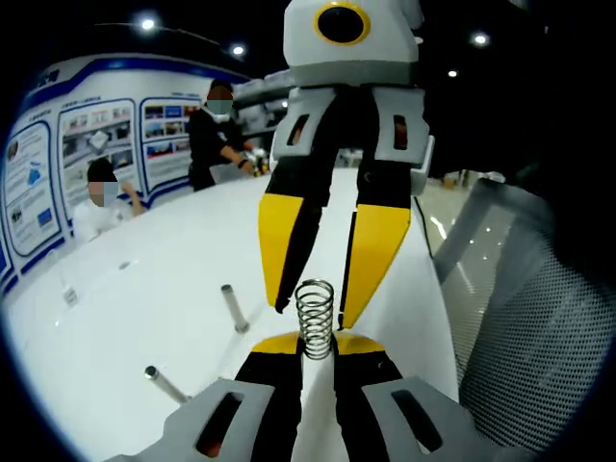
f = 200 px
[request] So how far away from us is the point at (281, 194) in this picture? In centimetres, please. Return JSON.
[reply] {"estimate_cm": 8.4}
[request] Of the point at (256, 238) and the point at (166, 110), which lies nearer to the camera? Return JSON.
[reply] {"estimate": "point at (256, 238)"}
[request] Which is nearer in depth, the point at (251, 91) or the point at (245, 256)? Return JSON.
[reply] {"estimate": "point at (245, 256)"}
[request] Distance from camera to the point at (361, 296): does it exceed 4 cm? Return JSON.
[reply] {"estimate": true}
